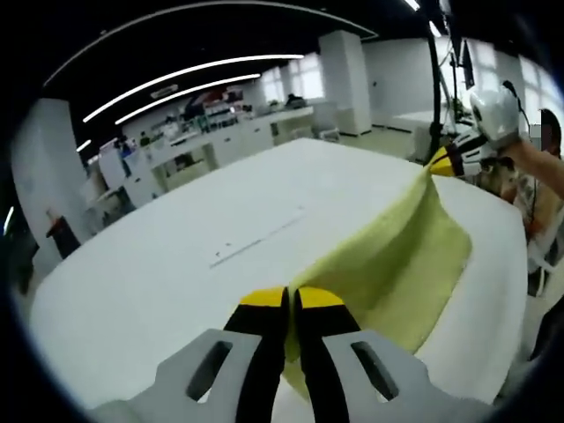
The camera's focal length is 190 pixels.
<question>the depth at point (170, 130) in metres? Tell me briefly.</question>
<answer>About 4.59m.</answer>
<question>Would you say point (160, 271) or point (197, 88) is farther from the camera? Tell me briefly.</question>
<answer>Point (197, 88) is further.</answer>
<question>Distance of point (316, 273) from camera < 0.07m? (yes/no)</question>
<answer>no</answer>
